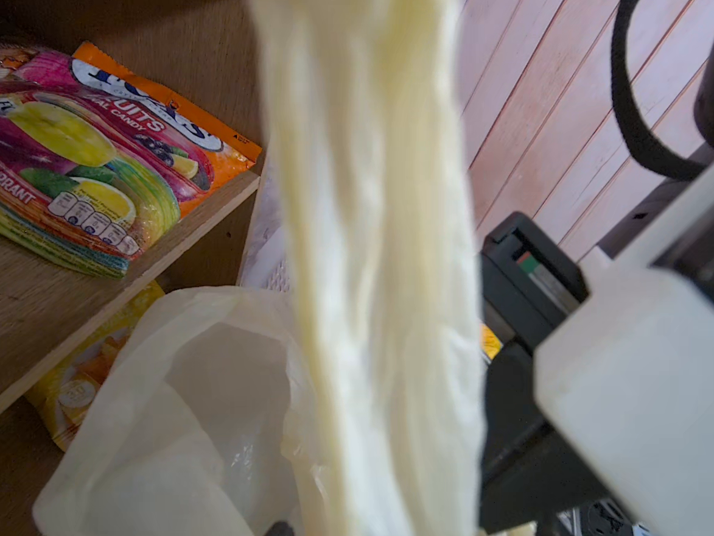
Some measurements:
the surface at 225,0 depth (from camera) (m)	0.30
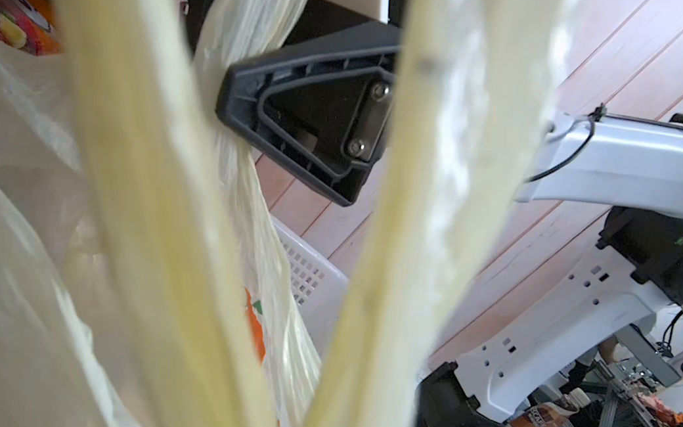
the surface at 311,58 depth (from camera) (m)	0.15
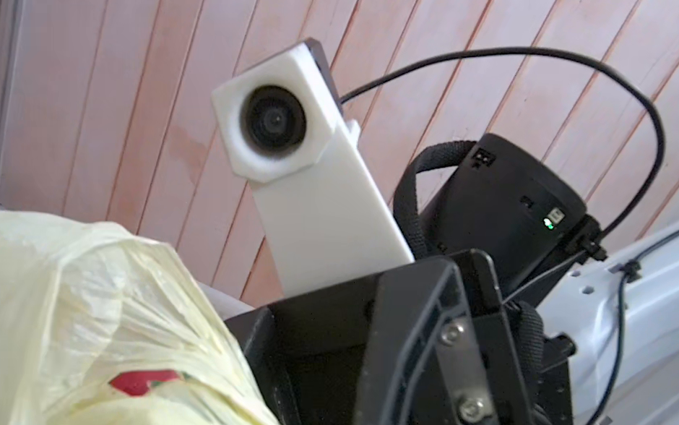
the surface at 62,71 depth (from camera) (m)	0.69
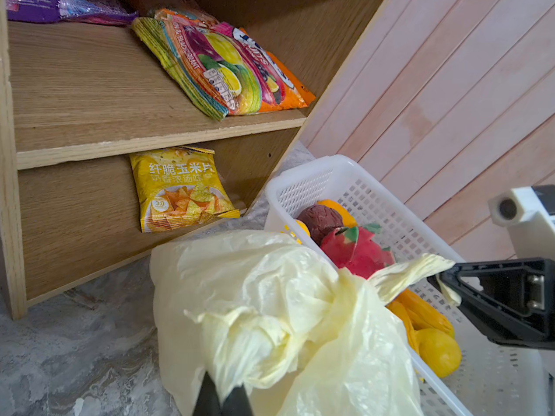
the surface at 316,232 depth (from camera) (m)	0.44
